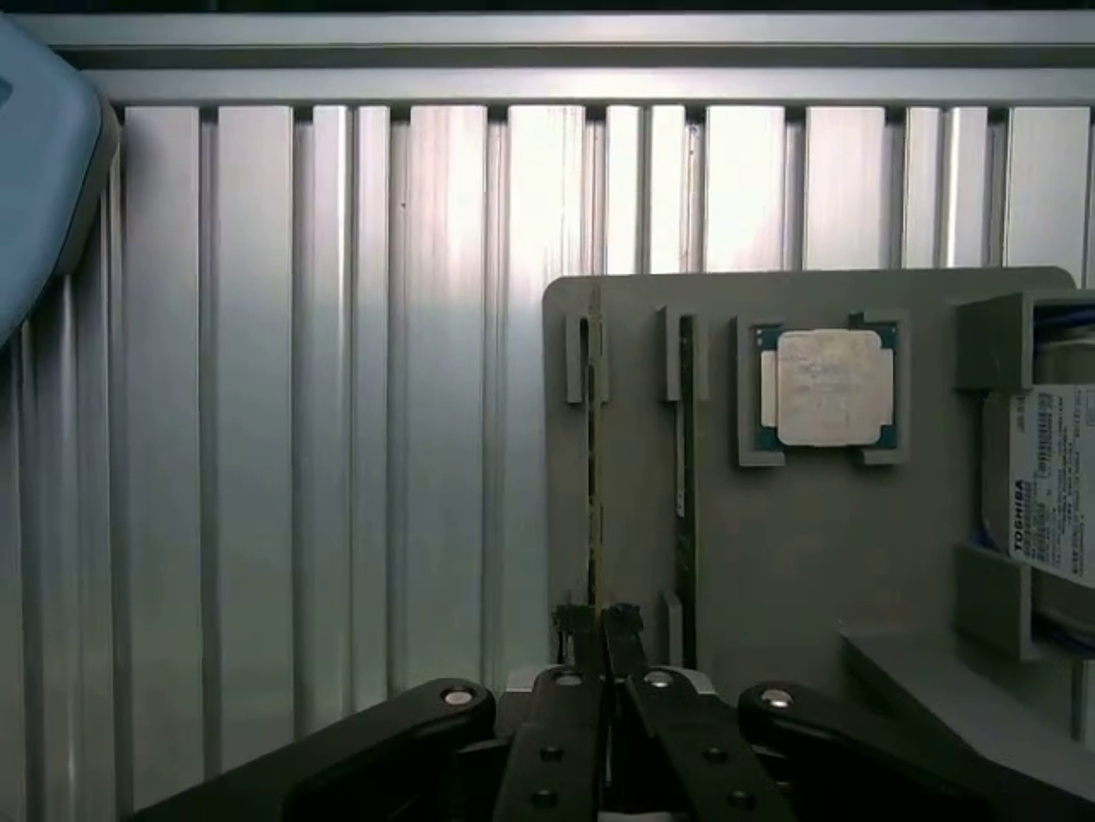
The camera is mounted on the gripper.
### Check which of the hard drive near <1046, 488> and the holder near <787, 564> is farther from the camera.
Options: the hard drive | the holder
the holder

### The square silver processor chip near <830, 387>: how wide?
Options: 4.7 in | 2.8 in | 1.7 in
1.7 in

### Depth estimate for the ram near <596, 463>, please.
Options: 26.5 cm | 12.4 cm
26.5 cm

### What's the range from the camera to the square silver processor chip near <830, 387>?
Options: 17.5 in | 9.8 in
9.8 in

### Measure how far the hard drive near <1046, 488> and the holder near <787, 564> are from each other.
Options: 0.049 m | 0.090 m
0.090 m

